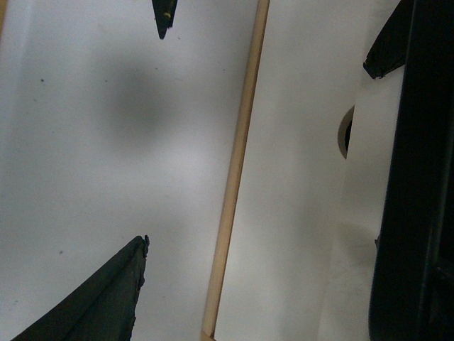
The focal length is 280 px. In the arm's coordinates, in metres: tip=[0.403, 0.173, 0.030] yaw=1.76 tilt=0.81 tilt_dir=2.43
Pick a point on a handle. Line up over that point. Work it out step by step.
Handle: at (411, 185)
Going straight down, the gripper lands at: (249, 237)
Error right in the picture ≈ 0.004 m
Error up in the picture ≈ 0.023 m
Picture right, in the arm's axes = (cos(yaw), sin(yaw)) = (cos(1.76), sin(1.76)) = (-0.188, 0.982)
Picture up, in the arm's axes = (-sin(yaw), cos(yaw)) = (-0.982, -0.188)
Move = error right * picture right + error up * picture up = 0.004 * (-0.188, 0.982) + 0.023 * (-0.982, -0.188) = (-0.023, 0.000) m
Target = tip + move = (0.403, 0.173) + (-0.023, 0.000) = (0.380, 0.173) m
Length of the move = sqrt((-0.023)^2 + 0.000^2) = 0.023 m
Lined up already (within 0.02 m)? 0.023 >= 0.02, so no
